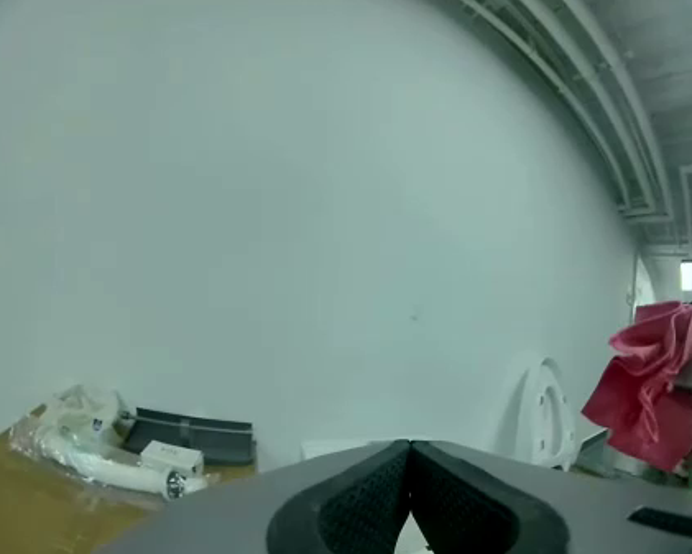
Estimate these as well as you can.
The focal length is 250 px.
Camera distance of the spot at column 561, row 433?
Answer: I'd estimate 26.9 inches.
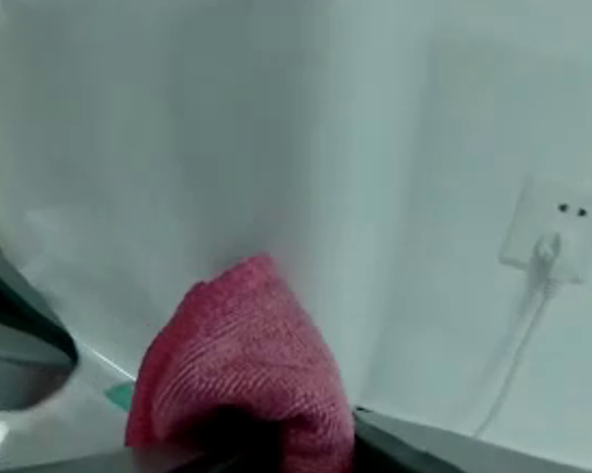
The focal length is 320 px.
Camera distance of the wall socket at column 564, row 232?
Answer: I'd estimate 8.8 inches.
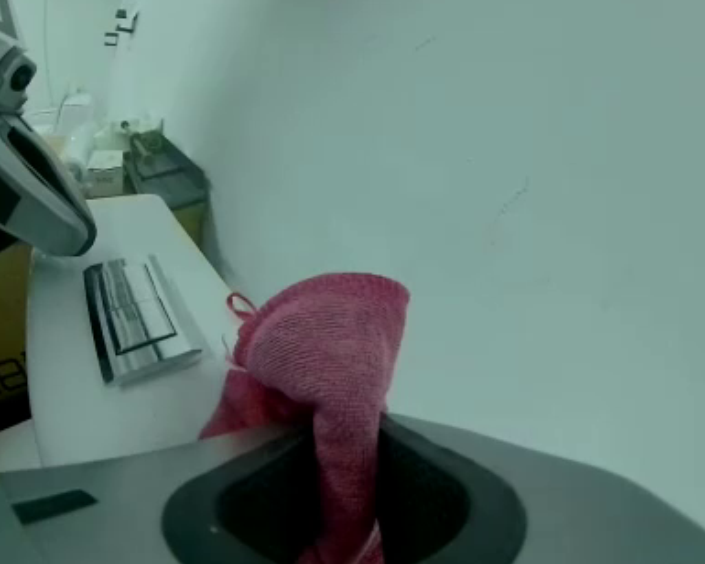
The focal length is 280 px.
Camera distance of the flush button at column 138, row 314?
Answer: I'd estimate 4.7 inches.
